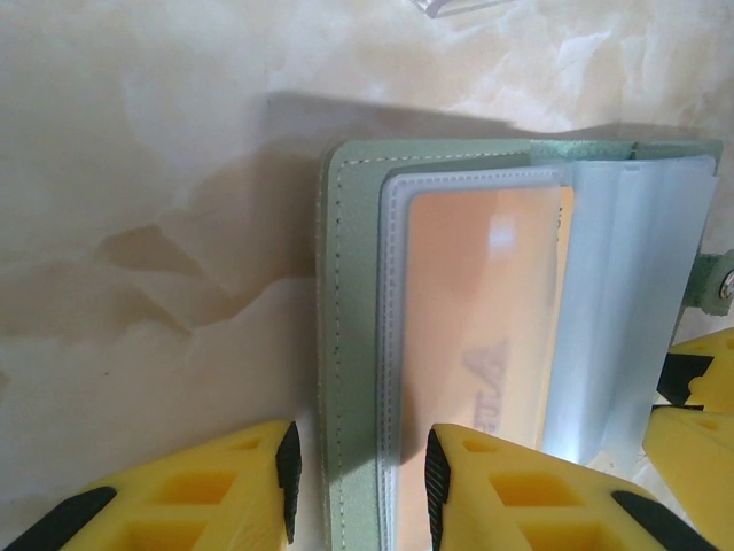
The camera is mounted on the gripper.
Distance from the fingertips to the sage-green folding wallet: 8.3cm.
